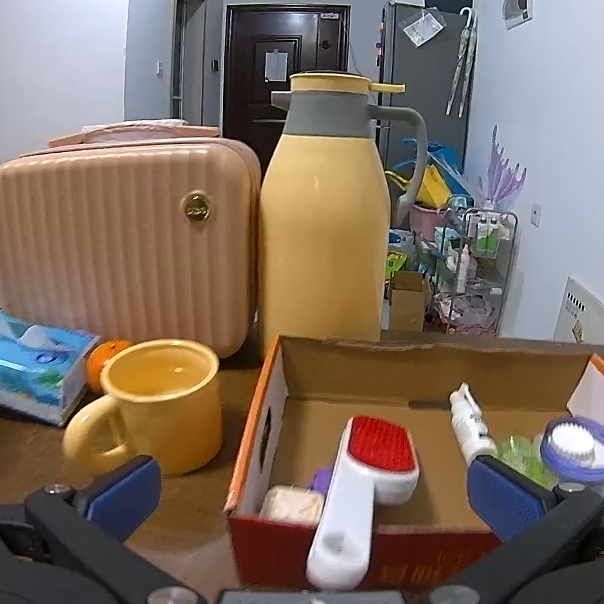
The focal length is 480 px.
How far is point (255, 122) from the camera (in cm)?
435.0
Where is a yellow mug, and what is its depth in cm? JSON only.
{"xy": [163, 408], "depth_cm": 33.8}
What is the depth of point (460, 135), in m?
2.740
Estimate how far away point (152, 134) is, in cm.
47.7
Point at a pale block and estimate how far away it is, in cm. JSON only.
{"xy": [292, 505], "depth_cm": 30.6}
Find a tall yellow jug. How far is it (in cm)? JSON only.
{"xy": [324, 253], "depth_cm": 46.4}
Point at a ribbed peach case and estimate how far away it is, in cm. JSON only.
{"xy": [118, 253], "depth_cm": 45.6}
